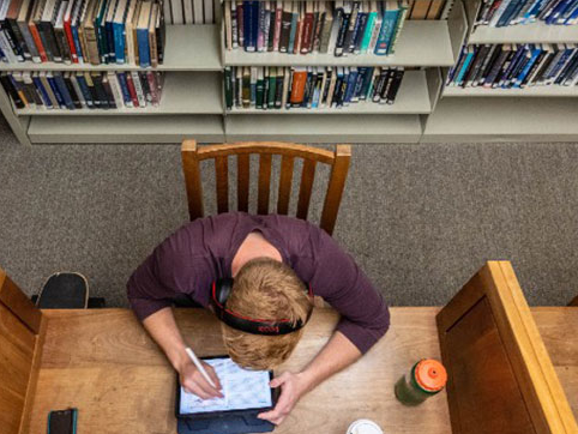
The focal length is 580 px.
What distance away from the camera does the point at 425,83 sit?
2453 millimetres

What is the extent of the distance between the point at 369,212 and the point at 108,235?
1.06 metres

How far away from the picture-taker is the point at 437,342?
4.34 feet

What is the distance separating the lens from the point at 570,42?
2.14m

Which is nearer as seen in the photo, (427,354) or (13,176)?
(427,354)

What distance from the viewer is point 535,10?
6.82 feet

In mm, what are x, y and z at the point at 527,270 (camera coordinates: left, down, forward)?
(-936, 211, 2308)

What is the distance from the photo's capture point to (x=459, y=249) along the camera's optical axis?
2332mm

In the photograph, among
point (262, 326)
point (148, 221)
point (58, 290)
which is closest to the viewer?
point (262, 326)

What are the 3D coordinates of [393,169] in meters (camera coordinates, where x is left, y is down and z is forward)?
(-0.45, -0.20, 2.51)

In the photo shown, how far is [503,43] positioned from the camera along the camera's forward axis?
216cm

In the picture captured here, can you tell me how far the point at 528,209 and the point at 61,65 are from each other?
1928mm

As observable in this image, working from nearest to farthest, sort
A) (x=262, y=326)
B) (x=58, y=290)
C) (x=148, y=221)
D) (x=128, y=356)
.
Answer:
(x=262, y=326)
(x=128, y=356)
(x=58, y=290)
(x=148, y=221)

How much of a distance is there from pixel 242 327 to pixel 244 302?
0.05 meters

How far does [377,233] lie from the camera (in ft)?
7.72

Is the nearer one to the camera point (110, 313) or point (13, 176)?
point (110, 313)

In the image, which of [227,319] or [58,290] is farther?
[58,290]

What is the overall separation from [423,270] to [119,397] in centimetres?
139

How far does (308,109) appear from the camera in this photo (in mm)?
2368

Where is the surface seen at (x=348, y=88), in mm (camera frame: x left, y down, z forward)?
(-232, -506, 2297)

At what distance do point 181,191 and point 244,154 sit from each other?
1038 millimetres

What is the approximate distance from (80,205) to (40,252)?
0.25m

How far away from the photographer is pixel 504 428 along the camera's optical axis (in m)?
1.08
